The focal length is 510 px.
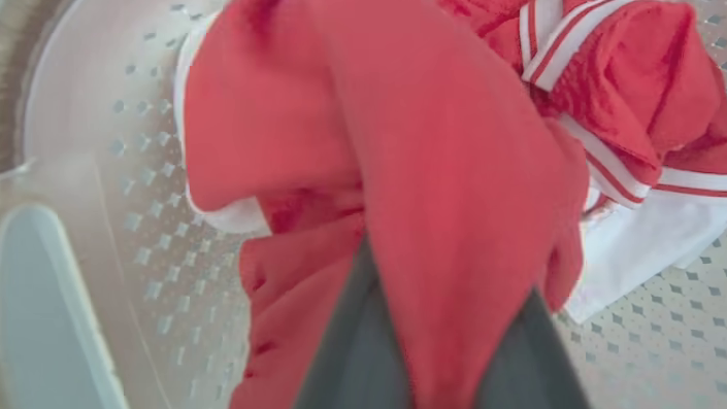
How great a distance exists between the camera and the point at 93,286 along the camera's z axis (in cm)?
16.2

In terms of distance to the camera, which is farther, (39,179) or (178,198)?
(178,198)

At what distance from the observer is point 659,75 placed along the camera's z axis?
197mm

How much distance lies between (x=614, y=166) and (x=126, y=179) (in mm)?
186

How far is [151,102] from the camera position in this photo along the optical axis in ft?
0.584

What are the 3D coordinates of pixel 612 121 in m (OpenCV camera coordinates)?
(0.101, -0.033, 0.192)

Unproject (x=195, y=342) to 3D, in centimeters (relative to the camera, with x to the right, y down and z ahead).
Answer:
(-5.9, 4.9, 20.4)

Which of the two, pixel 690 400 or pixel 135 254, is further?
pixel 690 400

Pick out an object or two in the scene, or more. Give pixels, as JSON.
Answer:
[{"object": "clothing", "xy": [412, 109]}]

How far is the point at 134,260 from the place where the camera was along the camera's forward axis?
18.1cm

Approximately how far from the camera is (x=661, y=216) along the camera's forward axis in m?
0.253

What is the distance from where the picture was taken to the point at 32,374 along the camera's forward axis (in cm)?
33.9

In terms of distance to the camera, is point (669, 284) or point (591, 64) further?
point (669, 284)

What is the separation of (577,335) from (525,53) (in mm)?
150

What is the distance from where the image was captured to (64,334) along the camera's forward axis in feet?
1.092

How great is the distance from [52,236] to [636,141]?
20.0cm

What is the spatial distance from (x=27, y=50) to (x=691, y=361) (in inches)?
10.62

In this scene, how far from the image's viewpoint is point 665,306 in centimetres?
24.7
